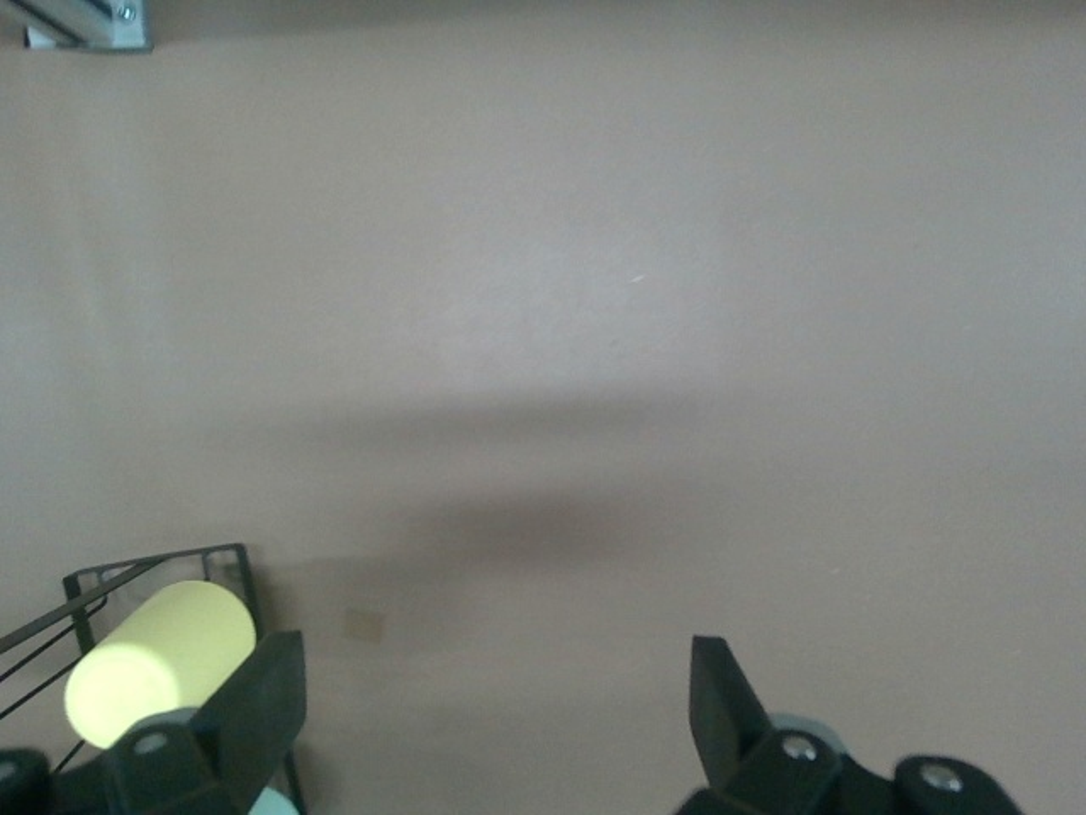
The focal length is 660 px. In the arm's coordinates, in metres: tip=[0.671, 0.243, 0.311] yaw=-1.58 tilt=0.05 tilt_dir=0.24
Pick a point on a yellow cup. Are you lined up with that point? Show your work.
Yellow cup: pixel (158, 659)
Where the gripper would land: (534, 463)
Error right in the image ~ -0.196 m
Error up in the image ~ -0.082 m
Image right, in the arm's axes = (cos(yaw), sin(yaw)) = (cos(-1.58), sin(-1.58)) = (-0.009, -1.000)
Image up, in the arm's axes = (-sin(yaw), cos(yaw)) = (1.000, -0.009)
Move = error right * image right + error up * image up = -0.196 * (-0.009, -1.000) + (-0.082) * (1.000, -0.009) = (-0.080, 0.197) m
Goal = tip + move = (0.671, 0.243) + (-0.080, 0.197) = (0.591, 0.440) m
Distance to move = sqrt((-0.080)**2 + 0.197**2) = 0.213 m
Lined up (within 0.02 m)? 0.213 >= 0.02, so no
